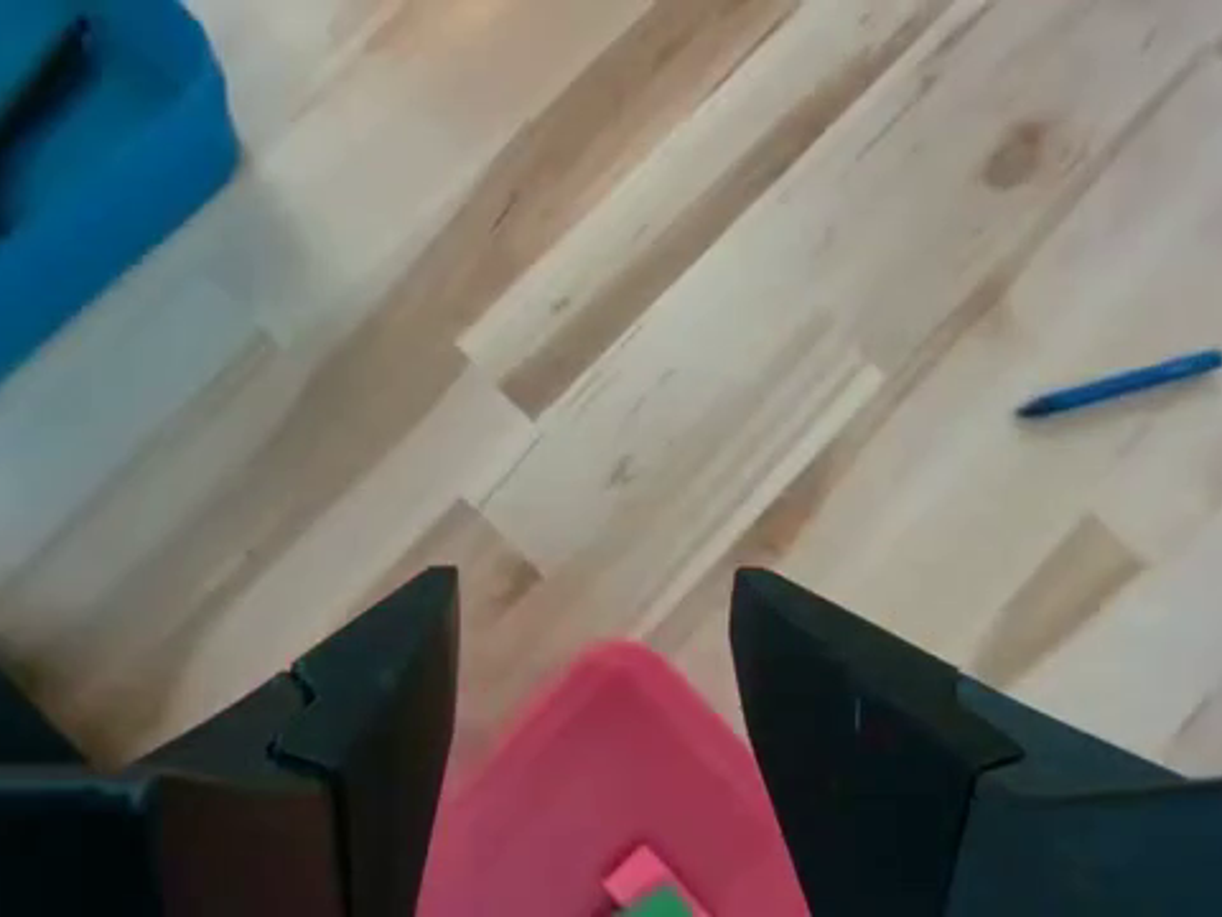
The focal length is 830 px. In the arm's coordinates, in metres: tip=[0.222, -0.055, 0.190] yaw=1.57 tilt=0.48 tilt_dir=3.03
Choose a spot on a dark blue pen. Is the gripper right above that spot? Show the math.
Dark blue pen: pixel (1195, 365)
Spot straight below the gripper: (532, 585)
Offset right in the picture ≈ 0.272 m
Offset up in the picture ≈ 0.088 m
Picture right, in the arm's axes = (cos(yaw), sin(yaw)) = (cos(1.57), sin(1.57)) = (0.001, 1.000)
Picture up, in the arm's axes = (-sin(yaw), cos(yaw)) = (-1.000, 0.001)
Move = offset right × picture right + offset up × picture up = 0.272 × (0.001, 1.000) + 0.088 × (-1.000, 0.001) = (-0.088, 0.272) m
New position = tip + move = (0.222, -0.055) + (-0.088, 0.272) = (0.134, 0.217) m
Length of the move = √((-0.088)² + 0.272²) = 0.286 m
Lined up (within 0.02 m)? 0.286 ≥ 0.02, so no
